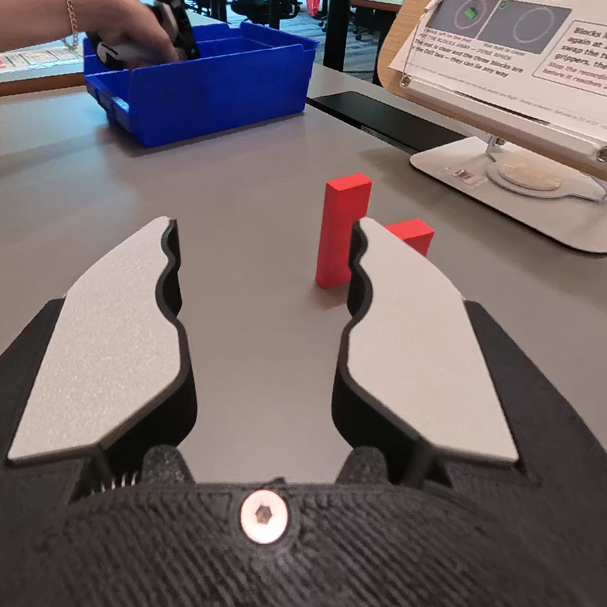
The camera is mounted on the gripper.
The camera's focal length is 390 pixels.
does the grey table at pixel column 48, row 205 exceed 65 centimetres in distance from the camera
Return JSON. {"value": false}
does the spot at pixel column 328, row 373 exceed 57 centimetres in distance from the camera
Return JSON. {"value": false}
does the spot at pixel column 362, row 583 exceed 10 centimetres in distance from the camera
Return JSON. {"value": false}
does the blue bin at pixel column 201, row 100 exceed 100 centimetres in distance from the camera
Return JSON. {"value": false}
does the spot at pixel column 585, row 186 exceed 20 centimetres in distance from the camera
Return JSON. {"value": true}
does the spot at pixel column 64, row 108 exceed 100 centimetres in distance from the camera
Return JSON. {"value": false}
